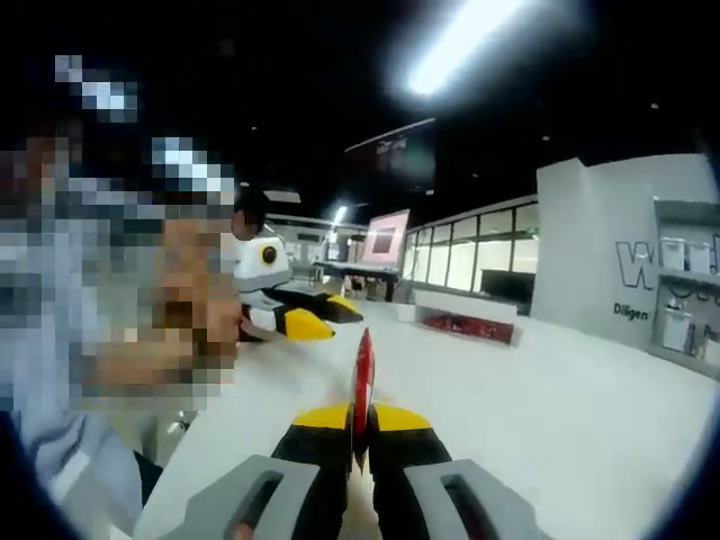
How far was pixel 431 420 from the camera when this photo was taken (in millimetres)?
169

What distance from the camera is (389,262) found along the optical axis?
0.946 meters

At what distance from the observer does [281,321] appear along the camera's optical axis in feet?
0.704

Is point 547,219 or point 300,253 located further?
point 300,253

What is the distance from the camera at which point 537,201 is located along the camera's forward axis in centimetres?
264.5

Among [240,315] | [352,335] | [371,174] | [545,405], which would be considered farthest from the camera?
[371,174]

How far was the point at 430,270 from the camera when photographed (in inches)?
196.78

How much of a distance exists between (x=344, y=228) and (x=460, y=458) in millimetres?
5259

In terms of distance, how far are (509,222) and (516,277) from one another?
1053 millimetres

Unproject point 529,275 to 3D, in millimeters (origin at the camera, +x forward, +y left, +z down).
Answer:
(2588, -2221, -184)

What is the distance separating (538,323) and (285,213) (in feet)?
16.197

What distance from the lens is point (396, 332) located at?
0.480m

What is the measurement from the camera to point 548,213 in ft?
6.704

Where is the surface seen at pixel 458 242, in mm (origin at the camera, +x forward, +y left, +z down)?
(4526, -1973, -952)

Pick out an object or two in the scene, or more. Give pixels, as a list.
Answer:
- pouch (362,377)

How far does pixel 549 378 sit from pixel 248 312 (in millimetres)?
415

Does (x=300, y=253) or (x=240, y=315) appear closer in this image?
(x=240, y=315)

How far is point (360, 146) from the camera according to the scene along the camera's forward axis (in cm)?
106.2
